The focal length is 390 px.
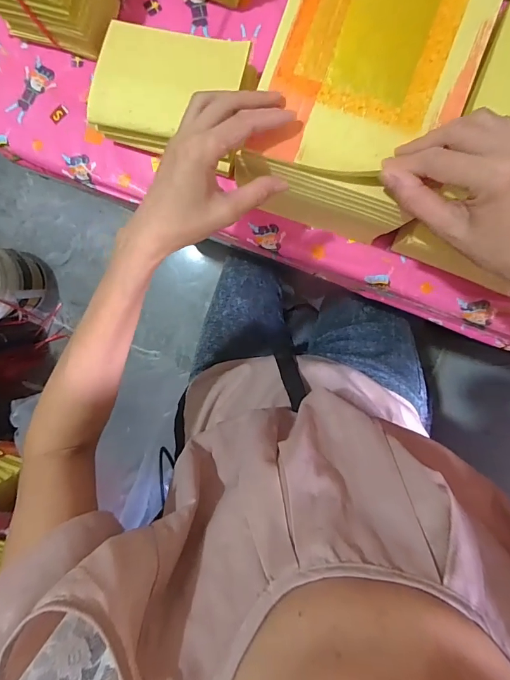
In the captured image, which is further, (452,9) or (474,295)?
(474,295)

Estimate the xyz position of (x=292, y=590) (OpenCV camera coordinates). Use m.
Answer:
(0.019, 0.128, 0.225)

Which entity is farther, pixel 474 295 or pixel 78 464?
pixel 474 295

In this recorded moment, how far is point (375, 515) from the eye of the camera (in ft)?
0.912

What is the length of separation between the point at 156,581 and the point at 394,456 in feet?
0.622

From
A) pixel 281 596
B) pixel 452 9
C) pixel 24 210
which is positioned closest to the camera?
pixel 281 596

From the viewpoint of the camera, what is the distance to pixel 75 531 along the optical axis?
0.272m

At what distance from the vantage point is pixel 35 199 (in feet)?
3.846

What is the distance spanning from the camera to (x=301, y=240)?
44.3 centimetres

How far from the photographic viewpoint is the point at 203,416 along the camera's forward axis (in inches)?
20.48

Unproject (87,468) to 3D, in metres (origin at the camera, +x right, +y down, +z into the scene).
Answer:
(-0.148, 0.108, 0.349)

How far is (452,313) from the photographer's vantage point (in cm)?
45.0

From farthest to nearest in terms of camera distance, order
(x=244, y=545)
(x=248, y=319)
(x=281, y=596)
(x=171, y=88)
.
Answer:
(x=248, y=319) → (x=171, y=88) → (x=244, y=545) → (x=281, y=596)

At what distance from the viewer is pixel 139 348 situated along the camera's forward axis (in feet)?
3.984

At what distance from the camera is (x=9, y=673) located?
0.191 meters

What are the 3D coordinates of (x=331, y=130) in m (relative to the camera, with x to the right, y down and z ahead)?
(0.060, -0.170, 0.292)

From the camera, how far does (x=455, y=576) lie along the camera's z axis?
0.762 feet

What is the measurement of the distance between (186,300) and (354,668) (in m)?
1.098

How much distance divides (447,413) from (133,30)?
3.520 ft

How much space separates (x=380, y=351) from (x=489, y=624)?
0.393m

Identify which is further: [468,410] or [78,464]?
[468,410]

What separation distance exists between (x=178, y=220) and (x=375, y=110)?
0.589 ft

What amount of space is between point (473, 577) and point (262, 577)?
0.114 meters
